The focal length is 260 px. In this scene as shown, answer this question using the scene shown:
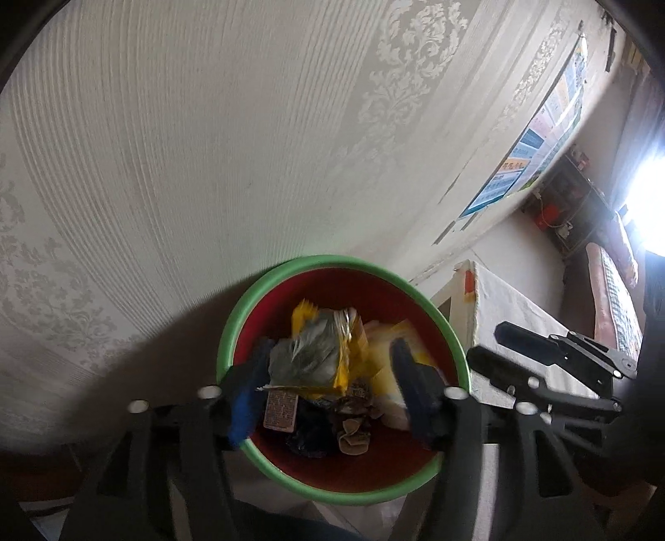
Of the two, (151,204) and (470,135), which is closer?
(151,204)

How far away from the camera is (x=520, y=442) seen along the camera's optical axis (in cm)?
4.5

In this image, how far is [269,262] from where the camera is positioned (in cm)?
22.4

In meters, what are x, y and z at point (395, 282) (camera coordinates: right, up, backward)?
(0.069, -0.003, -0.275)

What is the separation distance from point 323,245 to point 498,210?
3.252 ft

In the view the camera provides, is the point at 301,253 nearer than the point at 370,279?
Yes

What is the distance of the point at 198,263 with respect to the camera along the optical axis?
165mm

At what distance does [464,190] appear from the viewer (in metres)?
0.398

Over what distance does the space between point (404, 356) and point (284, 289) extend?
0.562ft

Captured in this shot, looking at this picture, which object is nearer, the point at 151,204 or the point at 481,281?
the point at 151,204

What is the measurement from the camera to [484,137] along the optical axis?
26.4cm

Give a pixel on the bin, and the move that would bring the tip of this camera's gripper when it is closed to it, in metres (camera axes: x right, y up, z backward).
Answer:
(233,333), offset (-0.078, -0.007, -0.059)

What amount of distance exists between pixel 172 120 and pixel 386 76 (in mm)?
124

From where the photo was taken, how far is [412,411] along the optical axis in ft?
0.255

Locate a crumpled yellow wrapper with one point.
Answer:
(320, 354)

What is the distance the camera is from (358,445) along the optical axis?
29.6cm

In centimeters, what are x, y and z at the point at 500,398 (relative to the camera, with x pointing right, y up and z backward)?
(21.9, -15.3, -25.5)

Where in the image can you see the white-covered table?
(520, 308)

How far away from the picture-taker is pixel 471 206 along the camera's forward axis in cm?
52.3

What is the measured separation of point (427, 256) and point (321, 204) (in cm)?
53.9
